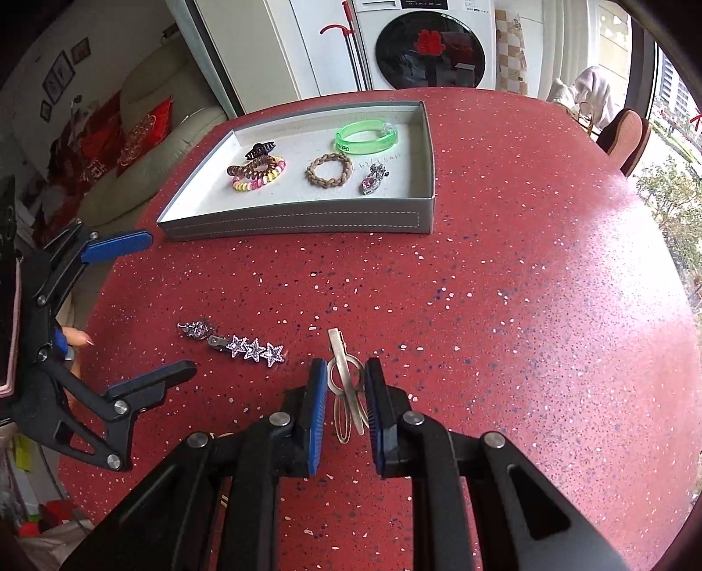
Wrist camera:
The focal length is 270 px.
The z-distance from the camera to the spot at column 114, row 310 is 257 mm.
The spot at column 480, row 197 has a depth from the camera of 211 mm.
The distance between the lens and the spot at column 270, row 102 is 862 mm.
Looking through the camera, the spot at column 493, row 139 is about 256 mm away.
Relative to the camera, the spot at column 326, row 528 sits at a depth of 117 mm.
